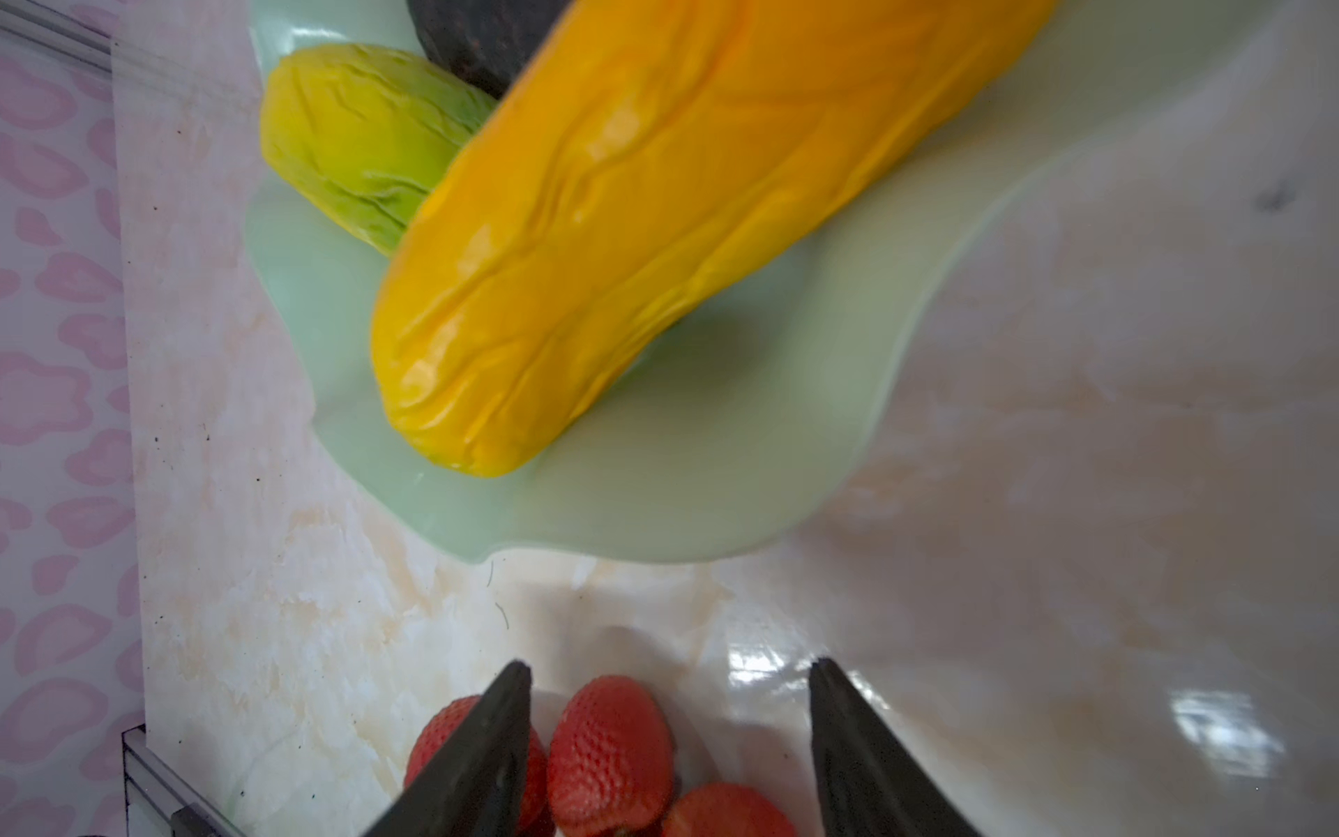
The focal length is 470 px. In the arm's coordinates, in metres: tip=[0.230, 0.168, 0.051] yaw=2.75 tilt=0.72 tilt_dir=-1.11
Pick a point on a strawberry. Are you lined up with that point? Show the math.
Strawberry: pixel (611, 754)
Spot straight below the gripper: (746, 608)
Gap right in the picture ≈ -0.027 m
Gap up in the picture ≈ -0.033 m
Picture right, in the arm's axes = (cos(yaw), sin(yaw)) = (cos(2.75), sin(2.75)) = (-0.924, 0.382)
Picture up, in the arm's axes = (-sin(yaw), cos(yaw)) = (-0.382, -0.924)
Move = gap right × picture right + gap up × picture up = -0.027 × (-0.924, 0.382) + (-0.033) × (-0.382, -0.924) = (0.038, 0.020) m
New position = tip + move = (0.230, 0.168) + (0.038, 0.020) = (0.268, 0.188) m
Length of the move = √(0.038² + 0.020²) = 0.043 m
Lined up (within 0.02 m)? 0.043 ≥ 0.02, so no
